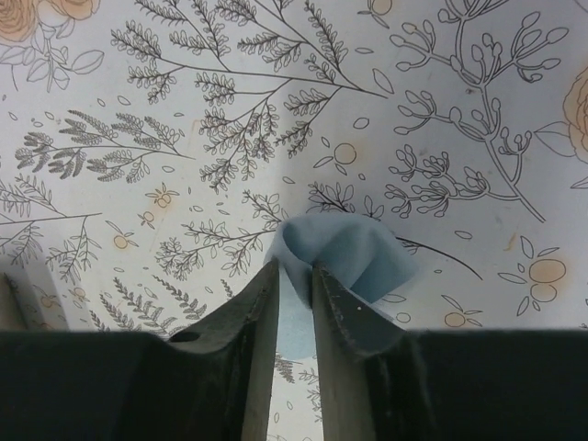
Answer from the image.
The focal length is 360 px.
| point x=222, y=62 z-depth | 149 mm |
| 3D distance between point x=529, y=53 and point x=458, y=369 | 130 mm |
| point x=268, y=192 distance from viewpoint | 164 mm |
